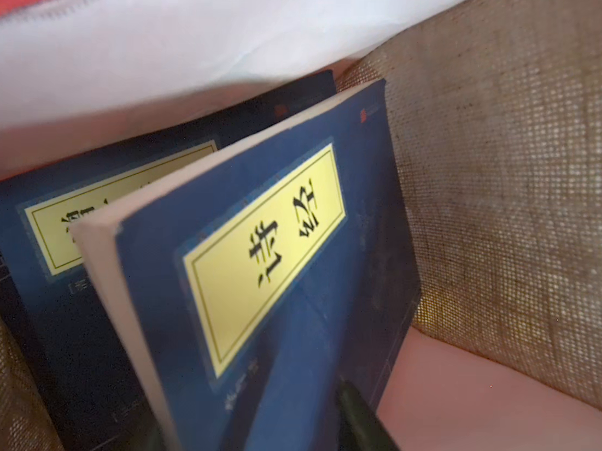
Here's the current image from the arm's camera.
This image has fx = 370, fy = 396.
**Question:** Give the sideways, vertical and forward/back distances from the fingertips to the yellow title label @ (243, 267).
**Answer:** Left 0.2 cm, then up 2.9 cm, then forward 1.7 cm

